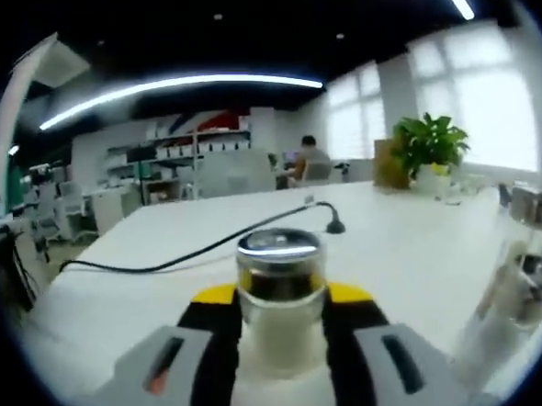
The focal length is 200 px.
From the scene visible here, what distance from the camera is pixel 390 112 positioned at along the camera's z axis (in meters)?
2.291

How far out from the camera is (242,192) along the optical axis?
4.092 feet

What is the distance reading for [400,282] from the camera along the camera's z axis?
0.171m

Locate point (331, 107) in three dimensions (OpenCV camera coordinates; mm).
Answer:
(1315, -2117, 3739)

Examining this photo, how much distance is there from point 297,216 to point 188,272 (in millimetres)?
309

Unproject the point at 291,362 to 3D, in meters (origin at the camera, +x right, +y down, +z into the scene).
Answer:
(0.012, 0.110, 0.097)

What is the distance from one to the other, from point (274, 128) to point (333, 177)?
10.369 feet

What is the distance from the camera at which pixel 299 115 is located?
17.144 ft

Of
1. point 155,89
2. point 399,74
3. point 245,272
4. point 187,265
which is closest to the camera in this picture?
point 245,272

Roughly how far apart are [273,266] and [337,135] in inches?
163.29

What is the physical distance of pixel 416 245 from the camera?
0.244 metres

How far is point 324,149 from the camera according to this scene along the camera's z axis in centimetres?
424.5

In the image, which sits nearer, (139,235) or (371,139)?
(139,235)

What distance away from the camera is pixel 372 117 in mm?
2696

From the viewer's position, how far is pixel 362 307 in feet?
0.257

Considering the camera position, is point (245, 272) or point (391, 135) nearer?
point (245, 272)

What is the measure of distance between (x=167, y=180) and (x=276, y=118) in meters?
3.446

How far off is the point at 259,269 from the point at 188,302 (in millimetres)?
144

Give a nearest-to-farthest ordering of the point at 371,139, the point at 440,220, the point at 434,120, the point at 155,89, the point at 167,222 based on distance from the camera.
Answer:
the point at 440,220 → the point at 167,222 → the point at 434,120 → the point at 371,139 → the point at 155,89

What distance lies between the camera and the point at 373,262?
0.228 meters

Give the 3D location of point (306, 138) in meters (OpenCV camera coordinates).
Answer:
(0.499, -0.927, 2.601)

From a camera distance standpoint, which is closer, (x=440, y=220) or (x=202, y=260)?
(x=202, y=260)

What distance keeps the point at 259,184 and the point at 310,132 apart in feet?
13.291
